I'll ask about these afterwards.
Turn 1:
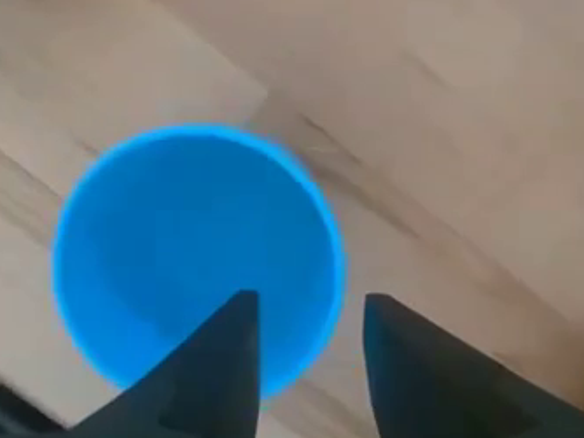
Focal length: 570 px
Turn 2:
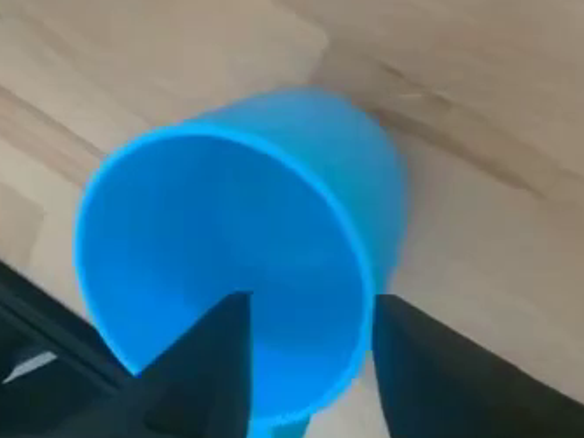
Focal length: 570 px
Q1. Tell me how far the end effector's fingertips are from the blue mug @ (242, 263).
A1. About 10.3 cm from the blue mug @ (242, 263).

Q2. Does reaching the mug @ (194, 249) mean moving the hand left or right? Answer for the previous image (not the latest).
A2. That's left.

